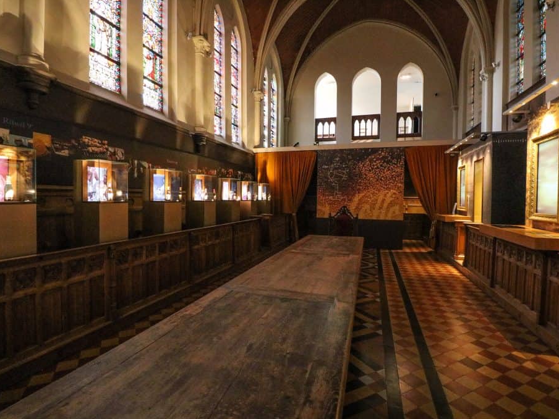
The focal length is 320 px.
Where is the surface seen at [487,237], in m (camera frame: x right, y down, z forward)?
(3.59, 0.47, 5.46)

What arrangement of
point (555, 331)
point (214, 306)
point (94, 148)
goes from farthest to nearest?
1. point (94, 148)
2. point (555, 331)
3. point (214, 306)

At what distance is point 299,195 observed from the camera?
1123 cm

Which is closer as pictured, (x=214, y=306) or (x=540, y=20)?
(x=214, y=306)

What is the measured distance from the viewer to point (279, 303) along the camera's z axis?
2224mm

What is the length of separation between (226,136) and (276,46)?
600 cm

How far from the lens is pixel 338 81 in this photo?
13.8 meters

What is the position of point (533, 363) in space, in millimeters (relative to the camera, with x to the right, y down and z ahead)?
(2421, 1461, 3004)

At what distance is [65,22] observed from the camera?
14.5 ft

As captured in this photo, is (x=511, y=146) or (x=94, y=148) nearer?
(x=94, y=148)

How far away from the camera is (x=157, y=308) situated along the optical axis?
4413 mm

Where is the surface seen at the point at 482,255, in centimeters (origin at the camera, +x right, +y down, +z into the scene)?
(361, 82, 562)

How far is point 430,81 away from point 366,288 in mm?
10783

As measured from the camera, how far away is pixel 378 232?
10.1m

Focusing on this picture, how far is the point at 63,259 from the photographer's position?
3.13m

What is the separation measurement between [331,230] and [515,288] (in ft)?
14.3

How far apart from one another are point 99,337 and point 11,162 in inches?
77.3

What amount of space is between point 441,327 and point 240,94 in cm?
865

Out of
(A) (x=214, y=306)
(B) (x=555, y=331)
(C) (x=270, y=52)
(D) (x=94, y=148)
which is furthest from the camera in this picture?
(C) (x=270, y=52)

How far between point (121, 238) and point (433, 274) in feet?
19.0

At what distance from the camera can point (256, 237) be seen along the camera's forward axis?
8251 mm

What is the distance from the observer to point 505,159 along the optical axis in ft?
21.3

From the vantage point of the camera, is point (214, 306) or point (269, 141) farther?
point (269, 141)
